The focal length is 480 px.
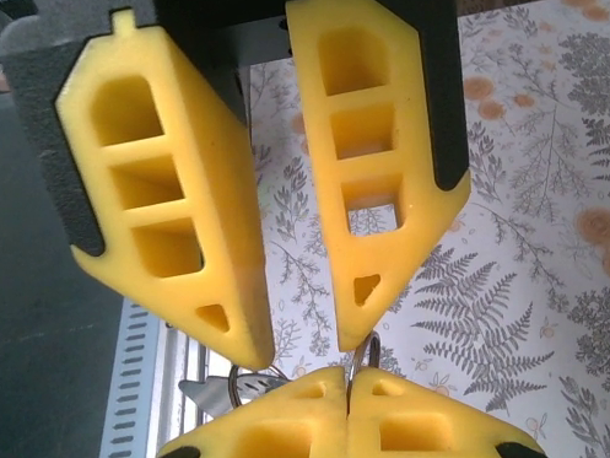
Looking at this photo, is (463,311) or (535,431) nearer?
(535,431)

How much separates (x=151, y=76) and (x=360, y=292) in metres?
0.051

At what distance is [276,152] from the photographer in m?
0.548

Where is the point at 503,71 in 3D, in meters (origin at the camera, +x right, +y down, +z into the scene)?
(0.236, -0.187, 0.545)

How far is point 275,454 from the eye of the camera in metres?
0.076

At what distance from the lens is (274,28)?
115mm

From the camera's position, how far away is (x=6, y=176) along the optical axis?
0.622m

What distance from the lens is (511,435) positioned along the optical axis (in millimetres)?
65

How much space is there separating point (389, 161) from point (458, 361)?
1.112 ft

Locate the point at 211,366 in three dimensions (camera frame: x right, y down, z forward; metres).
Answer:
(-0.080, 0.118, 0.424)

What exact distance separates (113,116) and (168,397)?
1.251 ft

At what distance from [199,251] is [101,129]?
0.033 metres

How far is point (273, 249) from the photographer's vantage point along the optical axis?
0.477 metres

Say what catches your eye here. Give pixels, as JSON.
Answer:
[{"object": "keyring", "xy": [370, 344]}]

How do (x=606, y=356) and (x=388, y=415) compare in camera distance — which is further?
(x=606, y=356)

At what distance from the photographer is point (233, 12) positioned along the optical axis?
110 millimetres

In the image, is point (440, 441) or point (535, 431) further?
point (535, 431)

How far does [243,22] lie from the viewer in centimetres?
11.0
